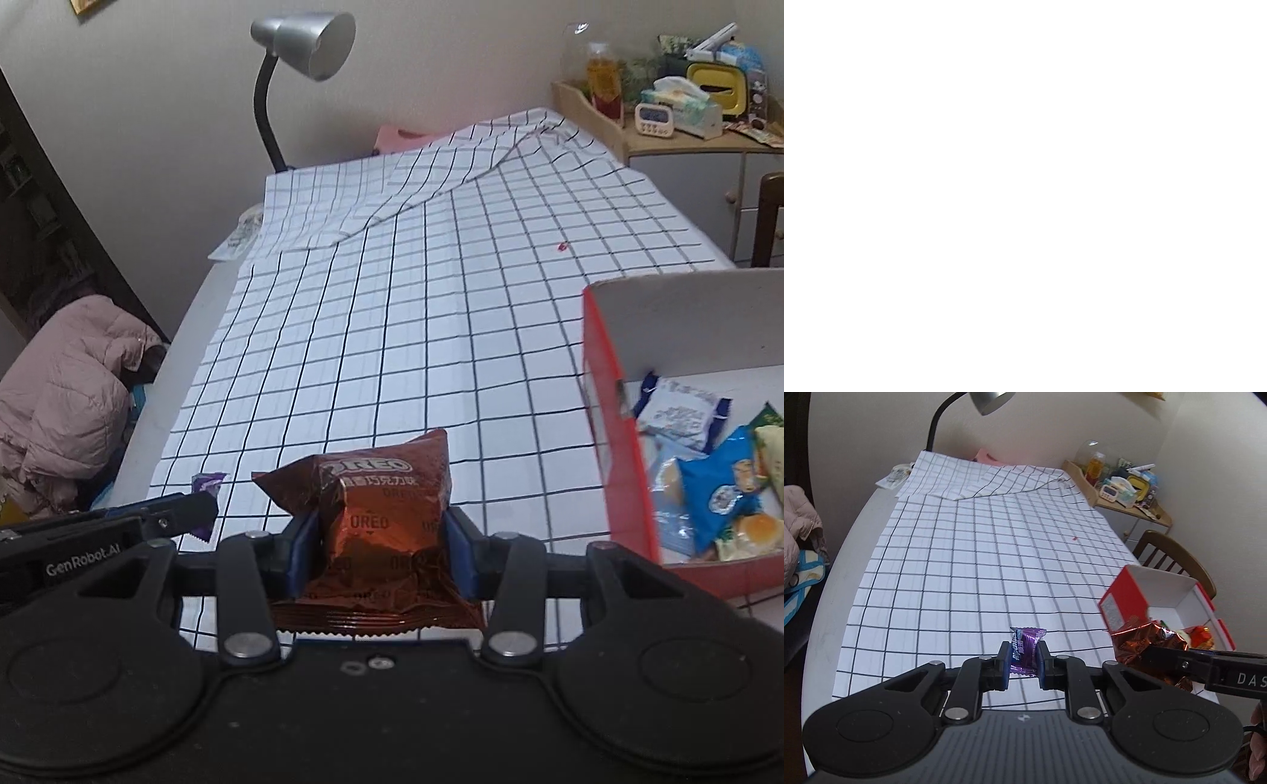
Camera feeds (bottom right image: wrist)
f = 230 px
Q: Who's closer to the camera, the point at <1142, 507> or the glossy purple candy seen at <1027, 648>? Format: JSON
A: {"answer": "glossy purple candy seen at <1027, 648>"}
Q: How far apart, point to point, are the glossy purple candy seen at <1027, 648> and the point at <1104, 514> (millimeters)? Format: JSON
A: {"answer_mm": 893}
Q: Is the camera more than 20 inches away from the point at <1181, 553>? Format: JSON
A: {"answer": true}
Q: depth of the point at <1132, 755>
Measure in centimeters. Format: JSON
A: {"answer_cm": 4.0}
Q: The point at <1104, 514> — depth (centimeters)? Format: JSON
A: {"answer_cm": 88.7}
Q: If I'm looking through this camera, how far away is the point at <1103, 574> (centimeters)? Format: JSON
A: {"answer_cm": 53.7}
